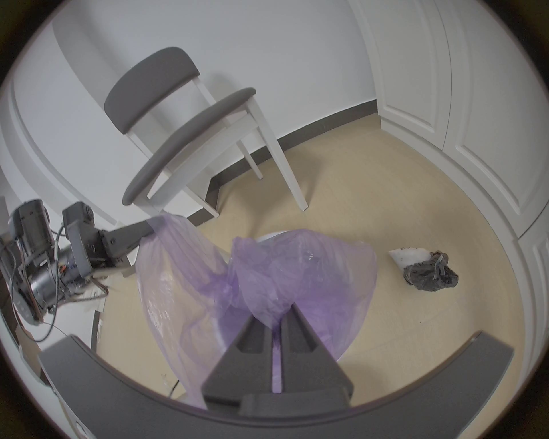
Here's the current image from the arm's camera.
What's the length of the vector from the spot at pixel (x=345, y=192) to the spot at pixel (x=343, y=126), in cm? Round it.
roughly 57 centimetres
Looking from the camera, how much further away is the spot at pixel (x=345, y=192) than the spot at pixel (x=236, y=104), in cm? Round it.
roughly 28 centimetres
Which sits closer to the camera, the spot at pixel (x=348, y=231) or the spot at pixel (x=293, y=118), in this frame?
the spot at pixel (x=348, y=231)
